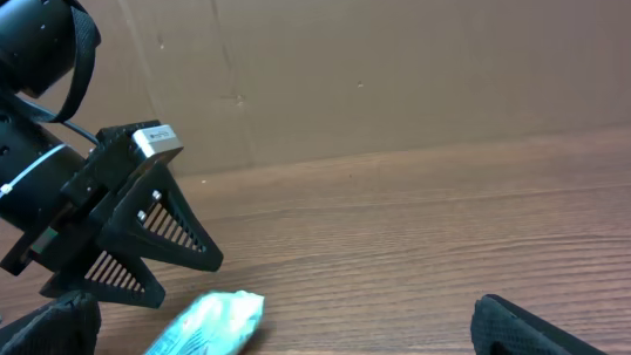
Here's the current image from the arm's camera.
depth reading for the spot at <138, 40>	57 cm
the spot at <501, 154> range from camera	56 cm
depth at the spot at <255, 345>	32 cm
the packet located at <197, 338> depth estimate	29 cm
